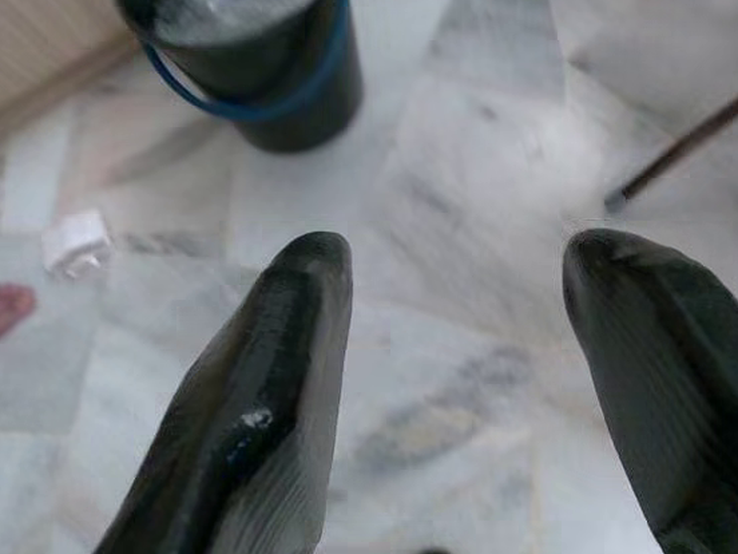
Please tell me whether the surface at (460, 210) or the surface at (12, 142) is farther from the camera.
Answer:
surface at (12, 142)
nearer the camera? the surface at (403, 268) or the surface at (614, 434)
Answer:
surface at (614, 434)
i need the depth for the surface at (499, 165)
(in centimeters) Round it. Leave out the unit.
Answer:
82
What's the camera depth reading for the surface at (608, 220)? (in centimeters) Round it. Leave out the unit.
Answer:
79
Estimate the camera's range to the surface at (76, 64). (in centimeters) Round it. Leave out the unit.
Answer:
93
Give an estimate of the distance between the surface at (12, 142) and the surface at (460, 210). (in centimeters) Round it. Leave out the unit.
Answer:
81
